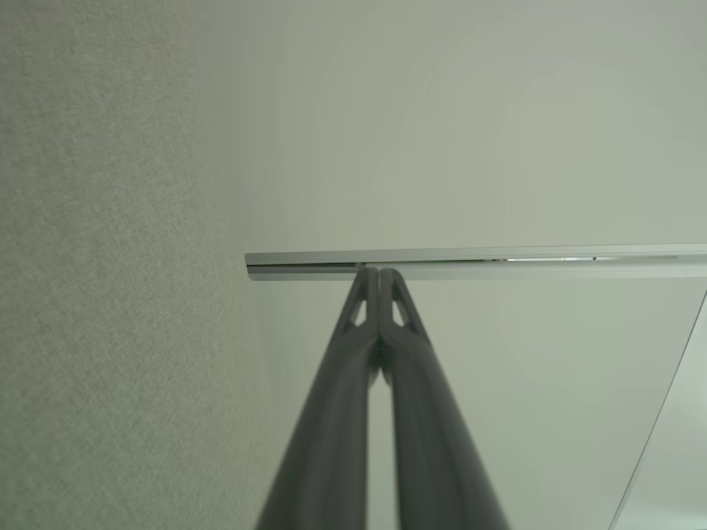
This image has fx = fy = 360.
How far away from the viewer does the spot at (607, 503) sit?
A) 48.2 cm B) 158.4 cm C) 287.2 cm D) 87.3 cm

D) 87.3 cm

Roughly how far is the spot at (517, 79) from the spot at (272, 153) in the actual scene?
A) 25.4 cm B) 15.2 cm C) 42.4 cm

C) 42.4 cm

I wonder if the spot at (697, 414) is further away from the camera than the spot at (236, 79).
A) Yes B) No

A) Yes

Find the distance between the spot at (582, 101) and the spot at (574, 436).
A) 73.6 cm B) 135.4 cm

A) 73.6 cm

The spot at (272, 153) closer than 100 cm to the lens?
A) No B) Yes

B) Yes

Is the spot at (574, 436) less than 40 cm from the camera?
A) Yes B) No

B) No

